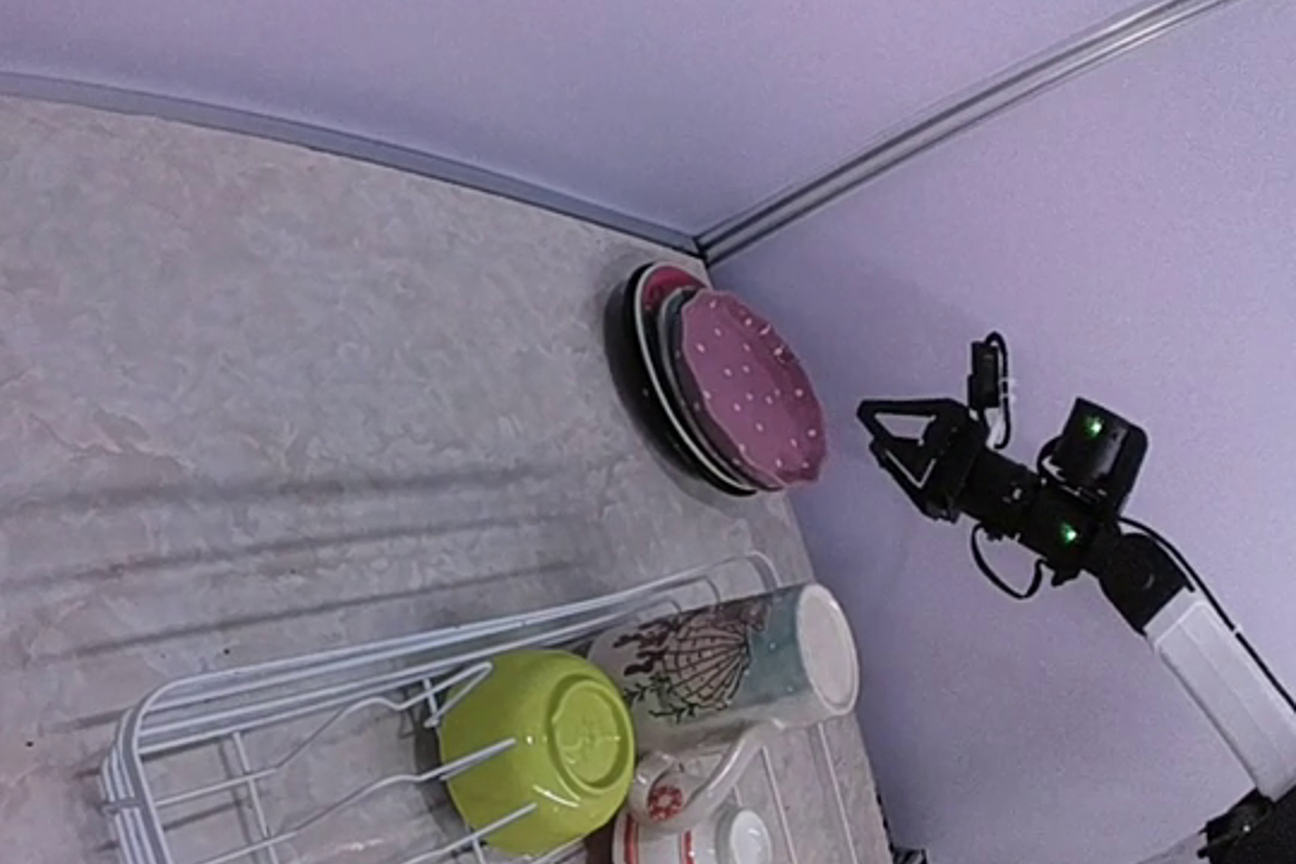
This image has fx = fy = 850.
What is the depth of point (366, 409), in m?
0.47
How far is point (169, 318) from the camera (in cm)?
39.5
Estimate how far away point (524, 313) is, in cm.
61.1
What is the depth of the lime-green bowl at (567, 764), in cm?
41.6
